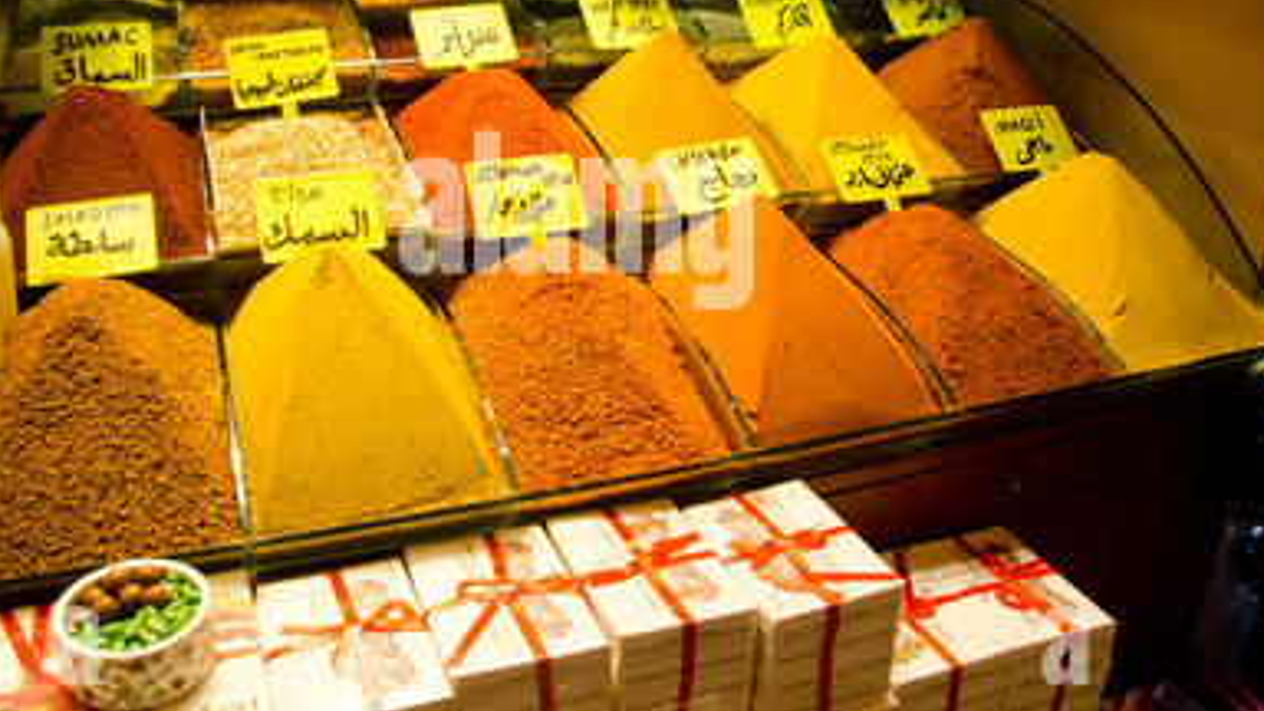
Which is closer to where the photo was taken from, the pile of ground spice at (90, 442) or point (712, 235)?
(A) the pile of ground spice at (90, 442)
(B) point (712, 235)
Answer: (A)
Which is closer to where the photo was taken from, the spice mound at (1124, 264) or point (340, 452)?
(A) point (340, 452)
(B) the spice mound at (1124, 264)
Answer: (A)
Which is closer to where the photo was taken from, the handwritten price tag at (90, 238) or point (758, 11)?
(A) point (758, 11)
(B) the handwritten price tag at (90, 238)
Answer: (B)
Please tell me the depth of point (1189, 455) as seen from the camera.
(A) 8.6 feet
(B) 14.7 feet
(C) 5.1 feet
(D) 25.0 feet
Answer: (C)
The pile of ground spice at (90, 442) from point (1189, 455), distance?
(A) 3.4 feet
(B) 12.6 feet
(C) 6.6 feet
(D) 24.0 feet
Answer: (A)
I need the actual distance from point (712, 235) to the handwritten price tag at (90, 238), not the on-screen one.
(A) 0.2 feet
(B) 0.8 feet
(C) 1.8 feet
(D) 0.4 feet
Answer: (C)
